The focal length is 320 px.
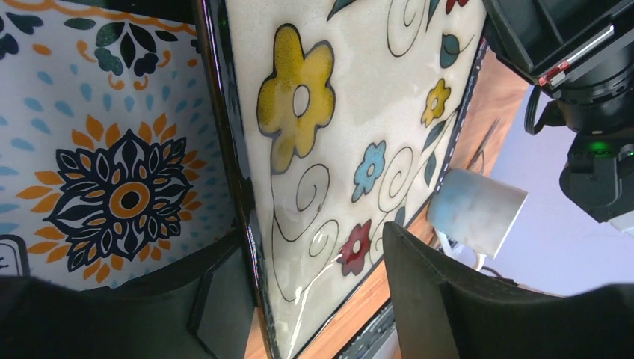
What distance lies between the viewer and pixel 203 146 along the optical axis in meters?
0.111

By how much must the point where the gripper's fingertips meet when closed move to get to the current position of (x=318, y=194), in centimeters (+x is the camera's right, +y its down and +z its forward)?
(-0.1, -1.3, 0.1)

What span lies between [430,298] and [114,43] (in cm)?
10.1

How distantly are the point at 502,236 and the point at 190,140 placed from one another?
1.155 ft

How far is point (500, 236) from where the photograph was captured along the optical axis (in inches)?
13.91

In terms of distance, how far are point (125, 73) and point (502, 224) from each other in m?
0.372

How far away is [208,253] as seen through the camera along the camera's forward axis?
9.6 cm

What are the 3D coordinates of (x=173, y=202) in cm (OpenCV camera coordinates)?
(-5.1, 0.7, 11.1)

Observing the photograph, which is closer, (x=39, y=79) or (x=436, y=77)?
(x=39, y=79)

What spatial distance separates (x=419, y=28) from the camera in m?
0.160

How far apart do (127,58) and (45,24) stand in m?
0.017

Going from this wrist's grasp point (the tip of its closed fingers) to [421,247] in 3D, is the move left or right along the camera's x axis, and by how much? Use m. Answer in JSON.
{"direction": "right", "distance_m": 0.032}

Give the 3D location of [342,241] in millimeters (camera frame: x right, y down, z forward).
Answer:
(11, 34, 190)

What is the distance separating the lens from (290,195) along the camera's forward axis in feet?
0.436

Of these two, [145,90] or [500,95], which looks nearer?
[145,90]

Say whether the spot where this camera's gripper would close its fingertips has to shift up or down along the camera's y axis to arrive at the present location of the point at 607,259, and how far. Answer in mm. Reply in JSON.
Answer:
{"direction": "down", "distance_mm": 140}

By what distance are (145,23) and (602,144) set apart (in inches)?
13.40

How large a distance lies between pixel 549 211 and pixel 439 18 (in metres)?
0.707

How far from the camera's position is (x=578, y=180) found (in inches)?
11.27

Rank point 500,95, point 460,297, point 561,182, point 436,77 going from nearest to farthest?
point 460,297, point 436,77, point 561,182, point 500,95

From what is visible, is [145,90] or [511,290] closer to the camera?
[511,290]

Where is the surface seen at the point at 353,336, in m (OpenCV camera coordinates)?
(0.036, 0.180, 0.378)

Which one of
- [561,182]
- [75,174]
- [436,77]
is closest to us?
[75,174]

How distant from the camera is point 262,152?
110 mm

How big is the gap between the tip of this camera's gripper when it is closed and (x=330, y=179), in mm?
21

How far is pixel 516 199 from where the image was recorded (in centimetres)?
35.7

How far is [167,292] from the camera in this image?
6.2 cm
